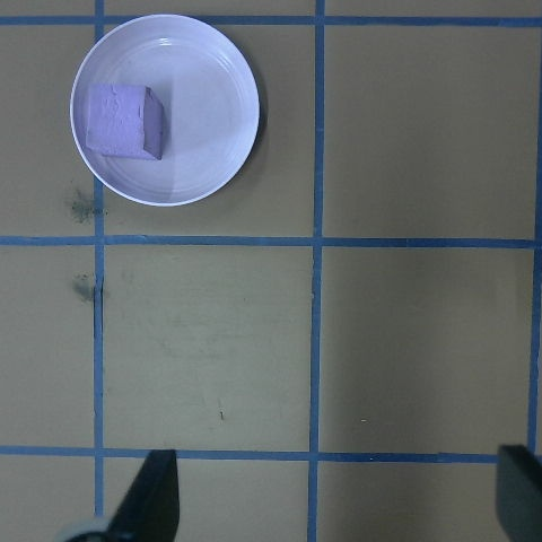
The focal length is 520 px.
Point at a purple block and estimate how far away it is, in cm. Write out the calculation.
Location: (124, 112)
Edge pixels: (88, 119), (161, 123)
Size in pixels = sqrt((161 - 88)^2 + (123 - 119)^2) = 73 px
Real size ≈ 7.3 cm
Distance = focal length * real size / size in pixels = 520 * 7.3 / 73 = 52.0 cm
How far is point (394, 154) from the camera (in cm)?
56.8
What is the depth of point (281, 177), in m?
0.571
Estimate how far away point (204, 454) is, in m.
0.582
